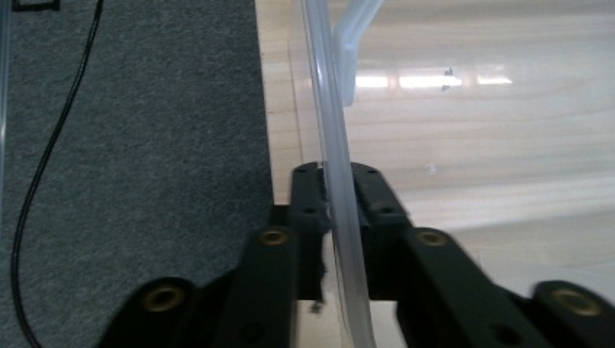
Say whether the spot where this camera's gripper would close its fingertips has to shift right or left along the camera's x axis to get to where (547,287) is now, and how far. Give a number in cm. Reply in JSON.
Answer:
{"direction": "right", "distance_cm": 3.8}

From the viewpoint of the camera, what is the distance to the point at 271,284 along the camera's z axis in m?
0.06

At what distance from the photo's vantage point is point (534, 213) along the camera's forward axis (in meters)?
0.19

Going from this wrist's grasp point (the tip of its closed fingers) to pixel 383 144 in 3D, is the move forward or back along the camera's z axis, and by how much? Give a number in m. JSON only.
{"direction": "forward", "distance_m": 0.070}

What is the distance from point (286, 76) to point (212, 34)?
2.605ft

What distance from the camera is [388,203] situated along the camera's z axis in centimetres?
8.6

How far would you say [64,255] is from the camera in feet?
2.43

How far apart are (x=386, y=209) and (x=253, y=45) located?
88.7cm

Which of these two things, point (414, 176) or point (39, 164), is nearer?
point (414, 176)

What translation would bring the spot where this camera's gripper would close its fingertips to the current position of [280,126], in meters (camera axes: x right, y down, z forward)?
(-0.025, -0.034, 0.066)

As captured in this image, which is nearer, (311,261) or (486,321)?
(486,321)

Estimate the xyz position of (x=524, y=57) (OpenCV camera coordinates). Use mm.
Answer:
(139, -75, 201)

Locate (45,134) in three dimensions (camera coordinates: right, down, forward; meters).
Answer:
(-0.650, -0.100, 0.775)

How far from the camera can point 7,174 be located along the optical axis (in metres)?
0.75

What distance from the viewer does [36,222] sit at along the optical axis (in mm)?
744

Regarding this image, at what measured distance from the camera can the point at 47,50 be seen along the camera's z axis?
0.80m

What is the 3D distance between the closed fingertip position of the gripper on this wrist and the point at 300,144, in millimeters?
71

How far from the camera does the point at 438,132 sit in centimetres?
18.8

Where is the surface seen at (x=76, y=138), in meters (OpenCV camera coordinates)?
(-0.580, -0.090, 0.782)

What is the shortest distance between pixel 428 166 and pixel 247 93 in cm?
73.8

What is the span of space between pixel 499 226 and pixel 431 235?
138 mm

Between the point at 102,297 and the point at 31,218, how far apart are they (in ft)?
0.84

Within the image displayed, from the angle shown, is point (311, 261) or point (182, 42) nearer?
point (311, 261)

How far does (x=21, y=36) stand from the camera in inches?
31.55

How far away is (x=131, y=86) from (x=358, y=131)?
0.83 m

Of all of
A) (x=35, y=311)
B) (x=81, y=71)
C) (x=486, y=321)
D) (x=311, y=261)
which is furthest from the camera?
(x=81, y=71)

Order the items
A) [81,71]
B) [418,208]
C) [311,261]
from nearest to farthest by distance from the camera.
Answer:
[311,261], [418,208], [81,71]
